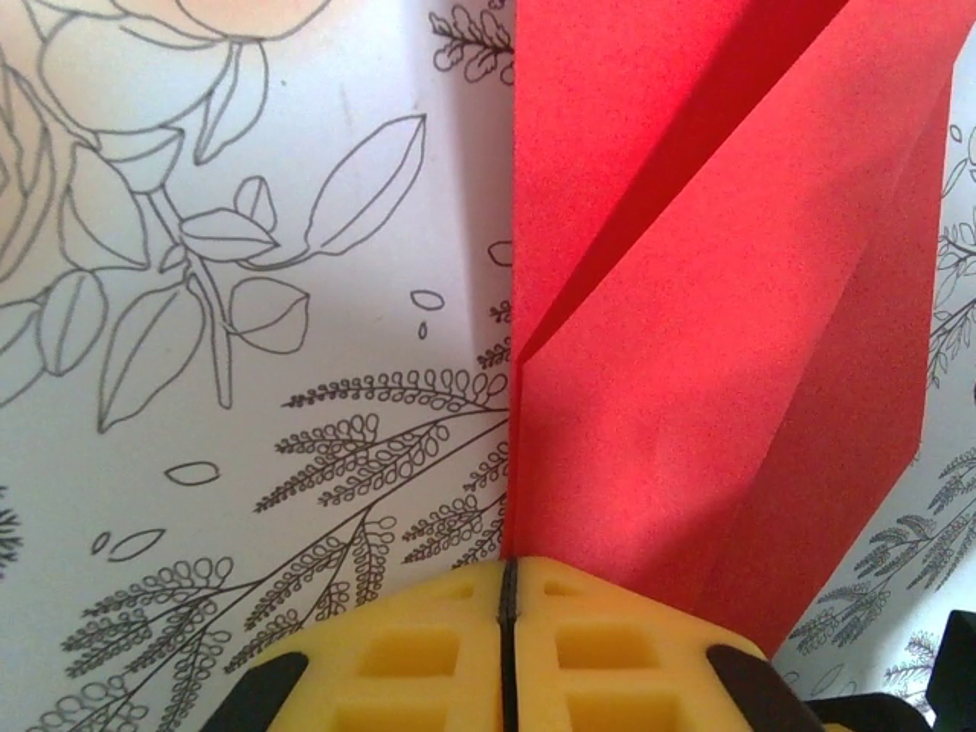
the bright red creased paper sheet seen at [729, 159] depth value: 9 cm
the bright red creased paper sheet seen at [729, 159] left/right of gripper: right
Image up/down needed from the gripper axis for the bright red creased paper sheet seen at [729, 159]: up
